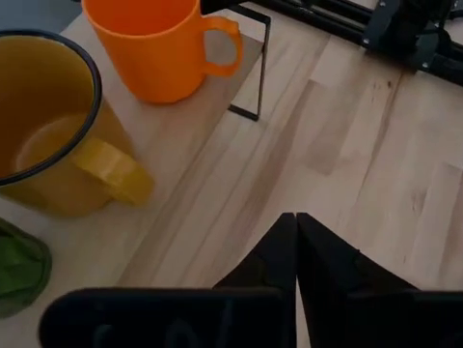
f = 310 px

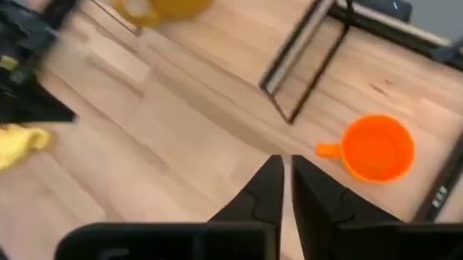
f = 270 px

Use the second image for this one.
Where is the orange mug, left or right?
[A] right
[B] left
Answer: [A]
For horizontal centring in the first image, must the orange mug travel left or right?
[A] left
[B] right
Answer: [B]
